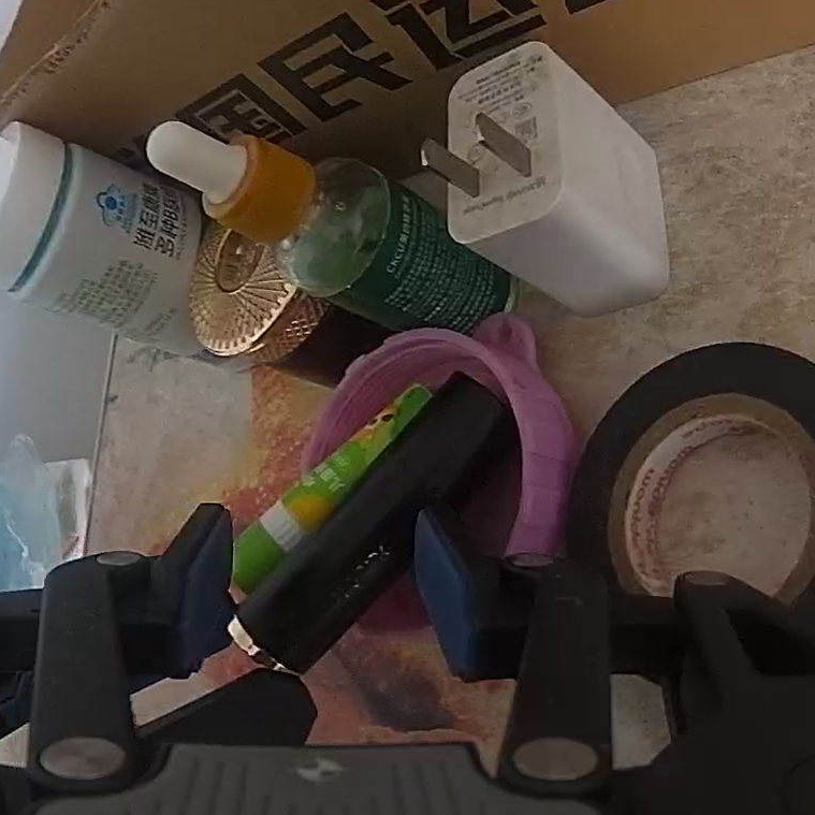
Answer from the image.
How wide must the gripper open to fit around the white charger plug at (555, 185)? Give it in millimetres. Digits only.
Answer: 64
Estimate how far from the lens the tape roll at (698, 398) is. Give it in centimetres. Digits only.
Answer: 14.2
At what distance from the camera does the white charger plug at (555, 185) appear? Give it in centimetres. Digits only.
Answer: 14.2
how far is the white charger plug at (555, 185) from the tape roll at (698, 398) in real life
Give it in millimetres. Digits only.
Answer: 49
